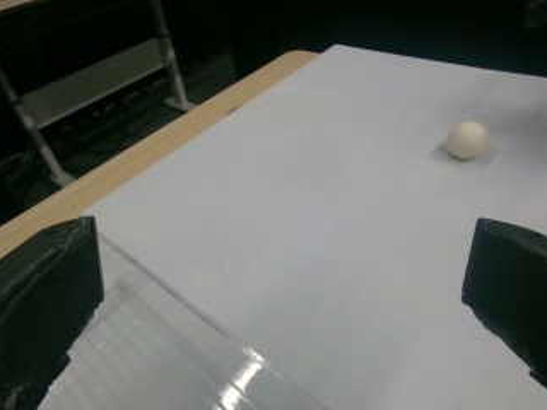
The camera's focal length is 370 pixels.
(1) Tell me the distance from the viewpoint to the surface at [19, 197].
(A) 63.5 in (B) 41.2 in (C) 26.8 in (D) 17.4 in
Solution: (A)
(2) Where along the depth axis is the ball at [467, 139], counting from the camera?
(A) 26.4 in (B) 15.7 in
Solution: (B)
(3) Tell me how far into the scene the surface at [310, 74] sits, measured from the camera.
(A) 24.2 in (B) 13.4 in (C) 4.1 in (D) 7.4 in
Solution: (A)
